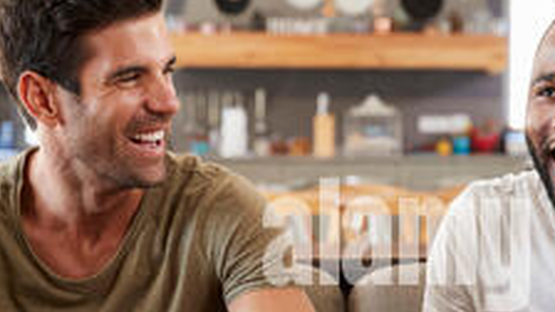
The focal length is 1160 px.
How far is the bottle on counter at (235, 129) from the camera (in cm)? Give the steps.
Endpoints: (233, 99), (233, 158)
Actual size ≈ 36.3 cm
Apparent size = 158 - 99 = 59 px
Distance from the camera = focal length · actual size / apparent size = 1160 · 36.3 / 59 = 713.7 cm
